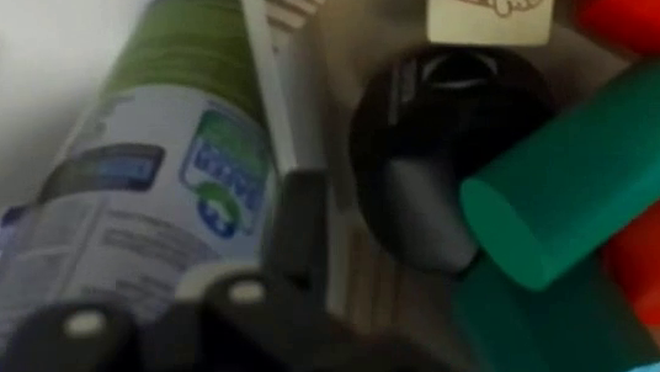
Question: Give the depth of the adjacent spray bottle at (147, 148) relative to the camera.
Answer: 172 millimetres

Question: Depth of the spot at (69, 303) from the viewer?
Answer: 113 millimetres

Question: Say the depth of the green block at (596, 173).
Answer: 193 millimetres

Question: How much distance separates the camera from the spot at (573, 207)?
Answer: 191 millimetres

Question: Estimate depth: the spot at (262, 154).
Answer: 187 millimetres

